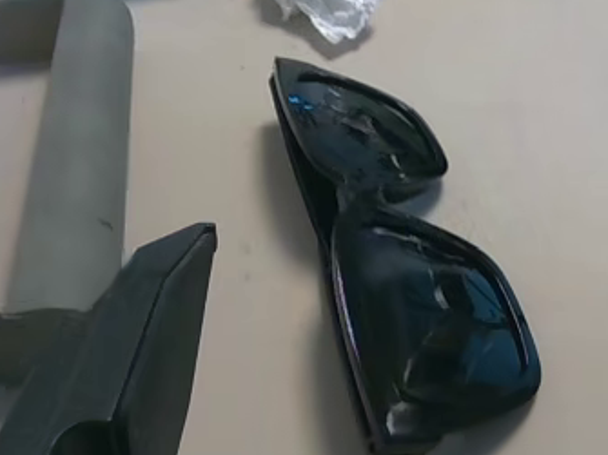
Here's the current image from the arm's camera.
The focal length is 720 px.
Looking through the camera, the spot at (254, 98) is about 0.271 meters away.
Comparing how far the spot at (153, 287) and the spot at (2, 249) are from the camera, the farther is the spot at (2, 249).
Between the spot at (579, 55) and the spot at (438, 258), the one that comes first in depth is the spot at (438, 258).
